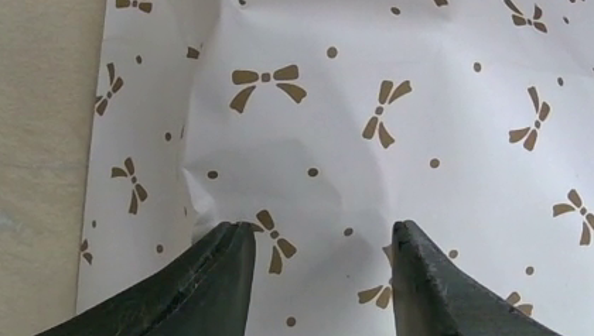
What's the range from the camera to the point at (402,283) (centimeters)?
~12.5 cm
Can you tell me whether the point at (286,298) or the point at (57,117) is closer to the camera?
the point at (286,298)
How far back from the lens is the point at (140,206) (centimeters)?
~18.7 cm
Depth to the point at (252,120), please. Give it in centimeters.
~14.8 cm
